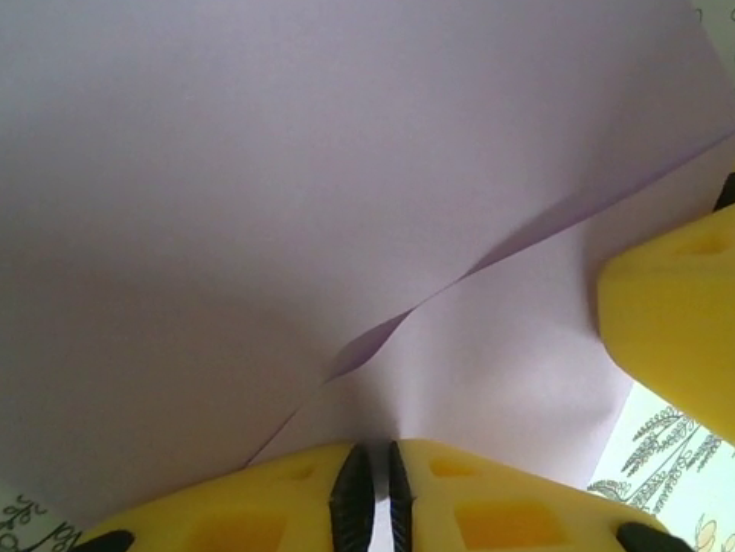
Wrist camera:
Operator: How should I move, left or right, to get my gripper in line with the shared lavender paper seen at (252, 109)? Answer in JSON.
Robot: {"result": "left"}
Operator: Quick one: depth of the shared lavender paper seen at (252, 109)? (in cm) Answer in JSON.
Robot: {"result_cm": 6.8}
